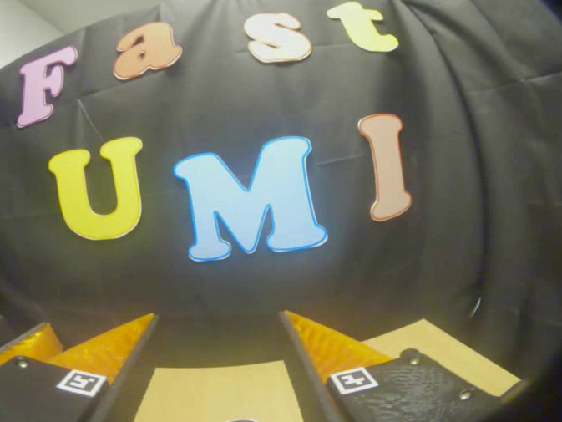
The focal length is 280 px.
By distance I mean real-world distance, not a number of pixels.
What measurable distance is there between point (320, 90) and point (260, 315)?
64.4 centimetres

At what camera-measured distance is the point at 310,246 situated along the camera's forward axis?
61.8 centimetres

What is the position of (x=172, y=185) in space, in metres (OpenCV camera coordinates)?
(-0.247, -0.068, 0.597)

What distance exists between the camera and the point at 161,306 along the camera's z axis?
0.59 meters

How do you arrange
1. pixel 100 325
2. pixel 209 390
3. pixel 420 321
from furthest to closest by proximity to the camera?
pixel 420 321 > pixel 100 325 > pixel 209 390

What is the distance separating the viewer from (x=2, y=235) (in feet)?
1.75

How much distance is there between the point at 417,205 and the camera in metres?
0.68

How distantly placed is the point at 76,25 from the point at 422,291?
9.506 feet

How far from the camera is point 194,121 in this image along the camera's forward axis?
0.61 m

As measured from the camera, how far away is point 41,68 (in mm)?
589

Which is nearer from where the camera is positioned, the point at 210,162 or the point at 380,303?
the point at 210,162

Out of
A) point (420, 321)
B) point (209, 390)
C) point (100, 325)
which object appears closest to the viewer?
point (209, 390)

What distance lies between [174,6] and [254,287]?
1050 millimetres

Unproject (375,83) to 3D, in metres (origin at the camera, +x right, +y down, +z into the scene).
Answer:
(0.288, -0.396, 0.672)

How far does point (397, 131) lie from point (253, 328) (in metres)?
0.67

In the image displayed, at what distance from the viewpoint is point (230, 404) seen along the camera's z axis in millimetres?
458

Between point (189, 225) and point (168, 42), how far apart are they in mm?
639

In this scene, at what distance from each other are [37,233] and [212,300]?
0.56 m

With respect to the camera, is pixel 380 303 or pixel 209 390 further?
pixel 380 303

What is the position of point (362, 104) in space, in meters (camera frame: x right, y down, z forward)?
(0.229, -0.310, 0.656)

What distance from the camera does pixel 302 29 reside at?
0.67 meters

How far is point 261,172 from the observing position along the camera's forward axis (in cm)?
60.7
